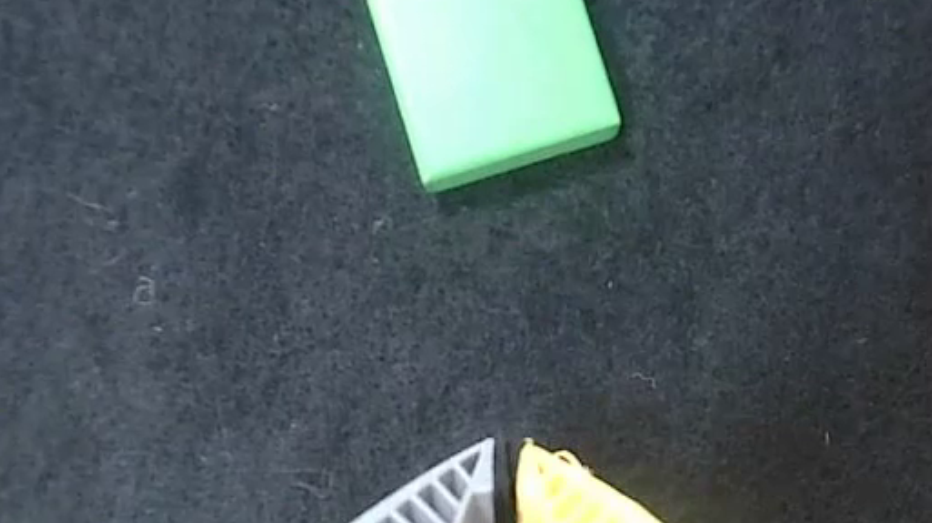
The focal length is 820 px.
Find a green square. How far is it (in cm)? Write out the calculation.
Location: (496, 62)
Edge pixels: (394, 93), (592, 32)
Span in pixels = √((592 − 394)² + (93 − 32)²) = 207 px
True span ≈ 3.8 cm
Distance from the camera = focal length × true span / span in pixels = 820 × 3.8 / 207 = 15.1 cm
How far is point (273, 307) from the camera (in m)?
0.162
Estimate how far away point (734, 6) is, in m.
0.163
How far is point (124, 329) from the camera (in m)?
0.163
